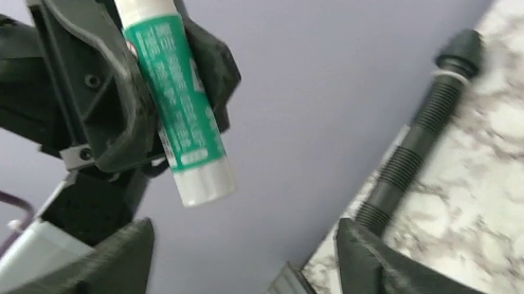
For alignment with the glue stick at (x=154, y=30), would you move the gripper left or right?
left
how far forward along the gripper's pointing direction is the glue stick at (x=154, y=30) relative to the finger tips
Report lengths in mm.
31
